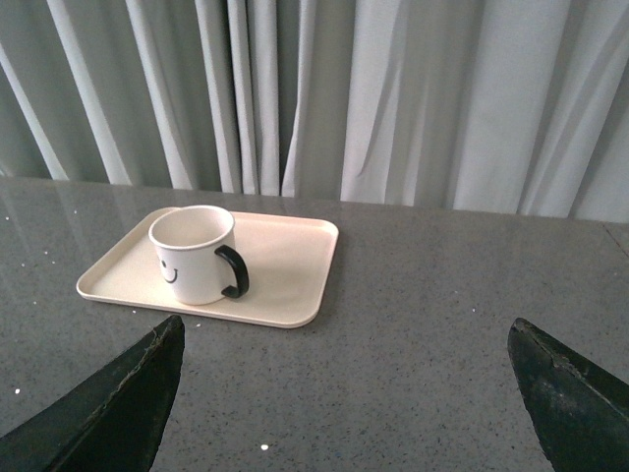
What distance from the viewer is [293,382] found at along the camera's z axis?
1.228 feet

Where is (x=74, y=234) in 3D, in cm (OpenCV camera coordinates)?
(-37.9, -1.0, 61.2)

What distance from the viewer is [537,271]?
1.702ft

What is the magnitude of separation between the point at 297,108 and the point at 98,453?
595mm

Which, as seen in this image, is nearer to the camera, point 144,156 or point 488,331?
point 488,331

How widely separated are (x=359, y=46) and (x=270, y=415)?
47.4 cm

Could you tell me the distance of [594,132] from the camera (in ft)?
1.75

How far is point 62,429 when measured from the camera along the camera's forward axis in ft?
0.20

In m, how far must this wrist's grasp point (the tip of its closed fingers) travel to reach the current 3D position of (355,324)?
0.35

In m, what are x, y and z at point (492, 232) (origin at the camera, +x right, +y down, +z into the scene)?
(0.278, -0.013, 0.608)

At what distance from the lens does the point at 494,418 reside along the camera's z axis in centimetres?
33.8

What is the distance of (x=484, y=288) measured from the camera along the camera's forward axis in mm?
489

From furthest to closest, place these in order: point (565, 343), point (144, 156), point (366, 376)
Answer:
point (144, 156) → point (565, 343) → point (366, 376)

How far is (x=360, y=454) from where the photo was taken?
1.027 ft

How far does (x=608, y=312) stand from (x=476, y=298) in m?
0.15

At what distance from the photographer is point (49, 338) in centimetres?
42.4

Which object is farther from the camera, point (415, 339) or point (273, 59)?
point (273, 59)

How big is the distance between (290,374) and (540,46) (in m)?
0.49

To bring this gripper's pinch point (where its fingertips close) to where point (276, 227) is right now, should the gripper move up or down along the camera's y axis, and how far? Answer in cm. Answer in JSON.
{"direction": "up", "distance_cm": 4.3}

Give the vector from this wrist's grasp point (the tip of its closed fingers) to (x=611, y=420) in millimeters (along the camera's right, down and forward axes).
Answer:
(45, 10, -31)

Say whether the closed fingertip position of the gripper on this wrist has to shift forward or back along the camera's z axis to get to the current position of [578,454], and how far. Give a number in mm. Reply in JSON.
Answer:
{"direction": "back", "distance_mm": 23}

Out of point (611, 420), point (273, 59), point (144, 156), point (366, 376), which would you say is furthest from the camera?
point (144, 156)

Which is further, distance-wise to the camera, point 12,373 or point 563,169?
point 563,169

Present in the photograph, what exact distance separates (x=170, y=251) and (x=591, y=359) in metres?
0.45

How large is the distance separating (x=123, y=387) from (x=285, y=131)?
62.0 centimetres

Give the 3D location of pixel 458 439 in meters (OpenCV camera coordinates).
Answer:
(0.120, 0.165, 0.323)

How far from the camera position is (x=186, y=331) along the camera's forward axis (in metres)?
0.43
